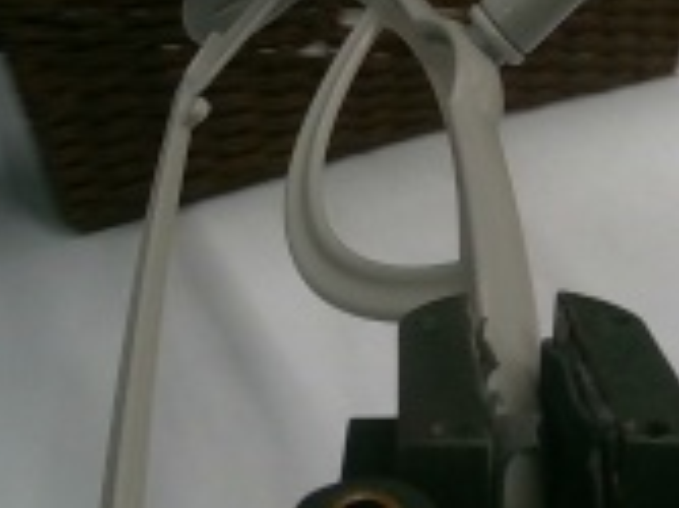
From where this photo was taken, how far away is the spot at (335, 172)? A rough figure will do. Around 48 centimetres.
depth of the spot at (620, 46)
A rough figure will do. Around 51 centimetres.
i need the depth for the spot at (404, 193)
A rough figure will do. Around 46 centimetres.
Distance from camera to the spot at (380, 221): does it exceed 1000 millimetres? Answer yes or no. No.
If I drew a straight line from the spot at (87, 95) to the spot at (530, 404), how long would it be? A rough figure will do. Around 36 centimetres.
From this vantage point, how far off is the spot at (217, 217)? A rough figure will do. Around 46 centimetres.
